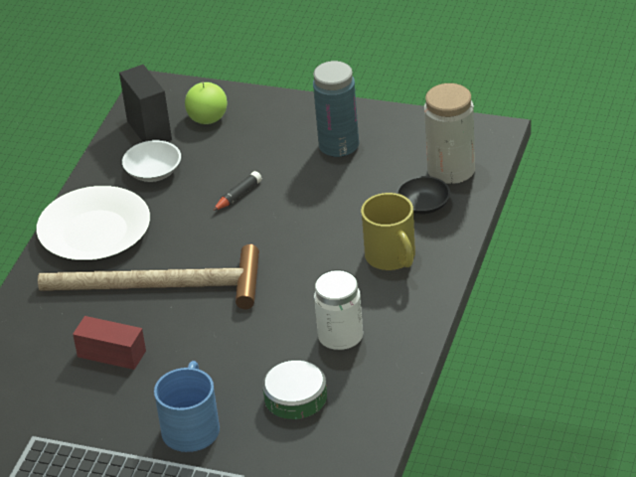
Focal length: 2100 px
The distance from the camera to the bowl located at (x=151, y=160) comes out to 10.6 ft.
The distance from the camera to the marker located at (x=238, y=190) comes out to 10.3 ft.
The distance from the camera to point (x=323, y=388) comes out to 9.2 ft.
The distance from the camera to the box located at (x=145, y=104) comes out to 10.6 ft.
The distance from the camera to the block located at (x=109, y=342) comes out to 9.4 ft.
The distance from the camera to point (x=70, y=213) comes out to 10.3 ft.
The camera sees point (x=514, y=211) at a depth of 13.6 ft.
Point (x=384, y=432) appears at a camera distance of 9.1 ft.
